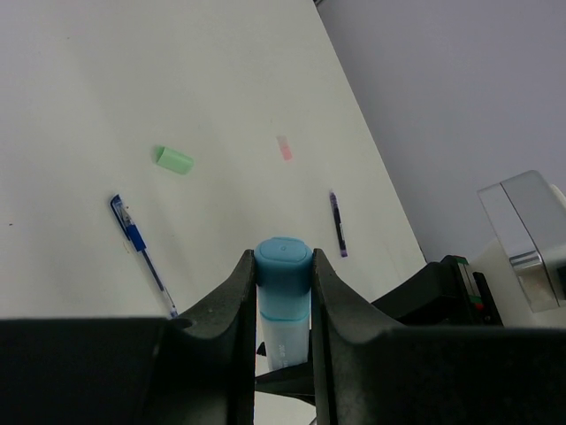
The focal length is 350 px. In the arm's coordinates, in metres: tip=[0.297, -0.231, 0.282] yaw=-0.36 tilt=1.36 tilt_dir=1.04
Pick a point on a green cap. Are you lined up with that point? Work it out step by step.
Green cap: at (173, 159)
Where the gripper would land if lowered straight down: (284, 257)
Gap right in the image: about 0.027 m (measured parallel to the ground, though from here the point appears left of the landing spot)
Gap up in the image: about 0.186 m
Image right, in the arm's axes = (cos(yaw), sin(yaw)) = (cos(-0.36), sin(-0.36)) = (0.936, -0.352)
Image up, in the arm's axes = (-sin(yaw), cos(yaw)) = (0.352, 0.936)
Move = gap right * image right + gap up * image up = 0.027 * (0.936, -0.352) + 0.186 * (0.352, 0.936) = (0.091, 0.165) m
Goal = tip + move = (0.297, -0.231) + (0.091, 0.165) = (0.388, -0.066) m
Distance to move = sqrt(0.091^2 + 0.165^2) = 0.188 m
Lined up (within 0.02 m)? 0.188 >= 0.02, so no
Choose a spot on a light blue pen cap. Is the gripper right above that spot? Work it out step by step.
Light blue pen cap: at (283, 264)
Where the gripper would land if lowered straight down: (284, 257)
Gap right in the image: about -0.008 m
Gap up in the image: about -0.006 m
Image right, in the arm's axes = (cos(yaw), sin(yaw)) = (cos(-0.36), sin(-0.36)) = (0.936, -0.352)
Image up, in the arm's axes = (-sin(yaw), cos(yaw)) = (0.352, 0.936)
Move = gap right * image right + gap up * image up = -0.008 * (0.936, -0.352) + (-0.006) * (0.352, 0.936) = (-0.010, -0.003) m
Goal = tip + move = (0.297, -0.231) + (-0.010, -0.003) = (0.287, -0.234) m
Distance to move = sqrt((-0.010)^2 + (-0.003)^2) = 0.010 m
Lined up (within 0.02 m)? 0.010 < 0.02, so yes
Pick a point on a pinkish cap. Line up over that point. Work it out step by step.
Pinkish cap: at (284, 148)
Where the gripper would land if lowered straight down: (284, 257)
Gap right in the image: about 0.210 m
Gap up in the image: about 0.291 m
Image right, in the arm's axes = (cos(yaw), sin(yaw)) = (cos(-0.36), sin(-0.36)) = (0.936, -0.352)
Image up, in the arm's axes = (-sin(yaw), cos(yaw)) = (0.352, 0.936)
Move = gap right * image right + gap up * image up = 0.210 * (0.936, -0.352) + 0.291 * (0.352, 0.936) = (0.299, 0.198) m
Goal = tip + move = (0.297, -0.231) + (0.299, 0.198) = (0.596, -0.033) m
Distance to move = sqrt(0.299^2 + 0.198^2) = 0.359 m
Lined up to begin with (within 0.02 m)? 0.359 >= 0.02, so no
